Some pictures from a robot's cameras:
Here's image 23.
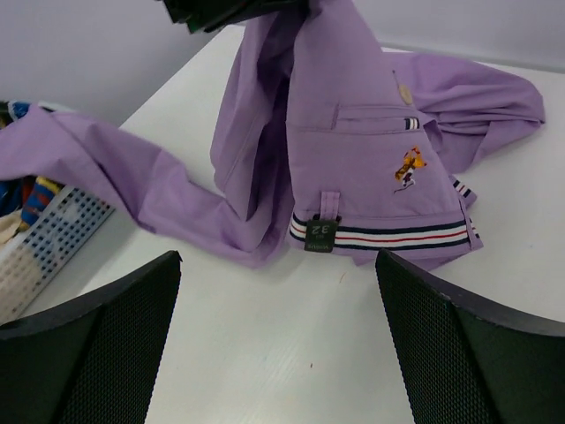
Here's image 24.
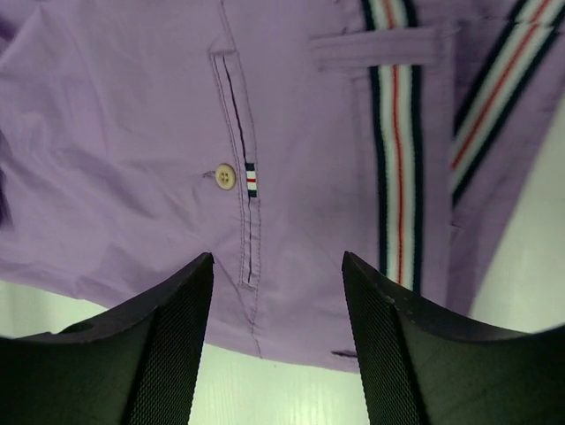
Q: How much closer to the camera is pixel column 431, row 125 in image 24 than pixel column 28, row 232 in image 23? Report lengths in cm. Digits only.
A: 24.4
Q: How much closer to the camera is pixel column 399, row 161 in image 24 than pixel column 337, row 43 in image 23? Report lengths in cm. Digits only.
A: 3.0
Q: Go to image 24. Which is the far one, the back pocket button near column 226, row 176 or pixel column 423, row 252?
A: back pocket button near column 226, row 176
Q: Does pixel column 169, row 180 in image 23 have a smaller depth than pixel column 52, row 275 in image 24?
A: nope
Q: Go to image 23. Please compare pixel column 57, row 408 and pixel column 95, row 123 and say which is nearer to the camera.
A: pixel column 57, row 408
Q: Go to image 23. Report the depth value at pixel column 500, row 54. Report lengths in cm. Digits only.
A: 51.7
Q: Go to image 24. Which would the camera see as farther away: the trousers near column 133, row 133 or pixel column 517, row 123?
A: trousers near column 133, row 133
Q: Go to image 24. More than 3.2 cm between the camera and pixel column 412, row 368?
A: yep
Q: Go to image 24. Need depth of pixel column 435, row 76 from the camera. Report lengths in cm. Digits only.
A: 15.2
